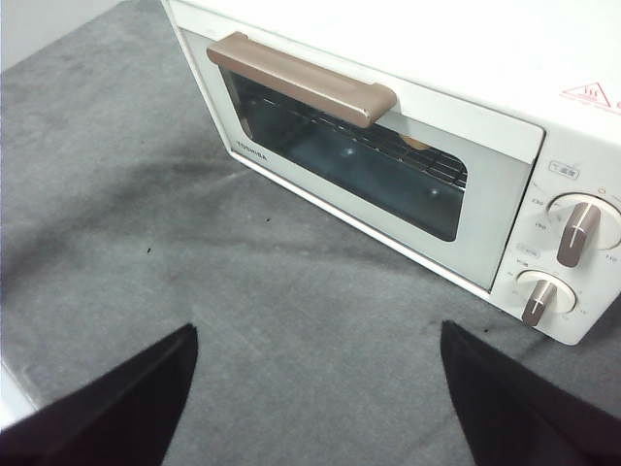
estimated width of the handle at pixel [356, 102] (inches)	1.0
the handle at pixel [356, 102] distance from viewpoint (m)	0.244
